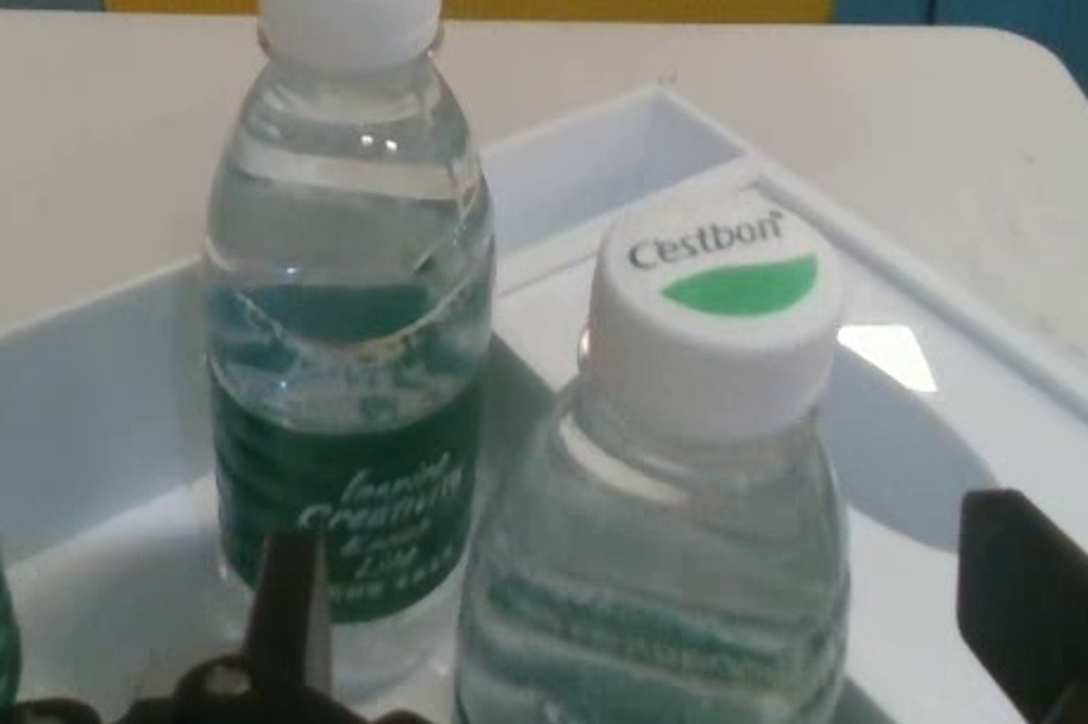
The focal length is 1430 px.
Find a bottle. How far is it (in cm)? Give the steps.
Pixel: (654, 597)
Edges: (504, 485), (838, 501)
Size in pixels = sqrt((838 - 504)^2 + (501 - 485)^2) = 334 px
Real size ≈ 4.7 cm
Distance from the camera = focal length * real size / size in pixels = 1430 * 4.7 / 334 = 20.1 cm
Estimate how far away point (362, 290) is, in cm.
26.9
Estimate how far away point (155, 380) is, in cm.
36.5
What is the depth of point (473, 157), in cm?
28.0
